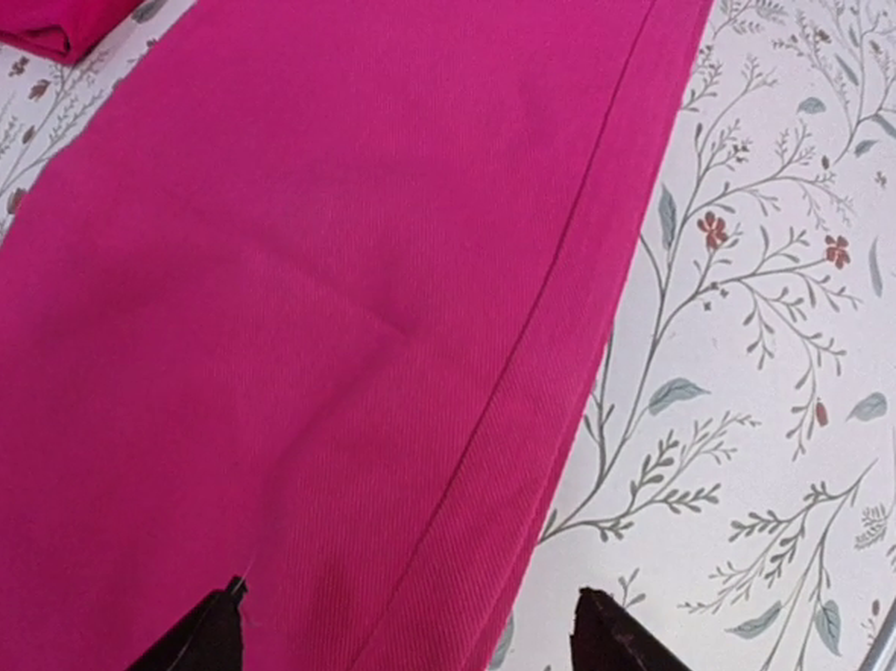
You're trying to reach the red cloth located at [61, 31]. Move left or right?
left
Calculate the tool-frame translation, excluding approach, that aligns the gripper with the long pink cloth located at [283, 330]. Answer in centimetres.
left 4.3 cm; up 2.0 cm
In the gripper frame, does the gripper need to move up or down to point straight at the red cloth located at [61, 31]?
up
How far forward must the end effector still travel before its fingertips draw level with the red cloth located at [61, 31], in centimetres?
18.6 cm
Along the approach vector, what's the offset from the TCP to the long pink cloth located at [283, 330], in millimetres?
100 mm
